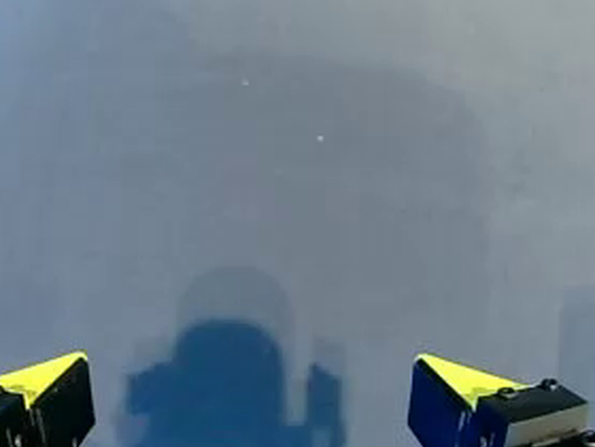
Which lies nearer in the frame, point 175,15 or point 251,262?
point 251,262

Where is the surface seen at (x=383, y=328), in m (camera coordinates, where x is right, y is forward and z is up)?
(0.055, 0.272, -0.066)

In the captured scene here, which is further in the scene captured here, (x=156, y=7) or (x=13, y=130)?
(x=156, y=7)

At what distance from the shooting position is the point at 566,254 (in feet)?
0.974

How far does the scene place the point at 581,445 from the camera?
2.79 inches

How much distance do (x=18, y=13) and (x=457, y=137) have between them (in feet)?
1.185

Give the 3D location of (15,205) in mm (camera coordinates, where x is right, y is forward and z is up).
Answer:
(-189, 259, 10)

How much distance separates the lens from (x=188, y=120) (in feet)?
0.930

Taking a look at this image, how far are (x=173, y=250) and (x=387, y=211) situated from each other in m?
0.138

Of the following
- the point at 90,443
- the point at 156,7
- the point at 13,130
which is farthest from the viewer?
the point at 156,7

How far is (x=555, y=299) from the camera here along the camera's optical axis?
11.39 inches

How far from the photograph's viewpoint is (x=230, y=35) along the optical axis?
299 millimetres

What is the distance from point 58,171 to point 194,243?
107mm

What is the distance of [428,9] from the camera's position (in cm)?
32.3

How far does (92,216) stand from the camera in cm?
26.5

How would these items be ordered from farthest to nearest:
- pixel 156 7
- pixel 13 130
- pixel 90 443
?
pixel 156 7 > pixel 13 130 > pixel 90 443

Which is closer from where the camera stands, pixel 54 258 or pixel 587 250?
pixel 54 258

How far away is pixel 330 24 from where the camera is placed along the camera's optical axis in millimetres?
310

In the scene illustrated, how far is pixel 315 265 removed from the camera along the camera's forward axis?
275 mm

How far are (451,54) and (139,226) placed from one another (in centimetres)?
26.2

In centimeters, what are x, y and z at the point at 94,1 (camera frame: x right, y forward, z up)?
(-15.7, 29.4, 17.5)

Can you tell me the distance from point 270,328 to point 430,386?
0.166 m

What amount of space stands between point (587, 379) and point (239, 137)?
1.053 ft
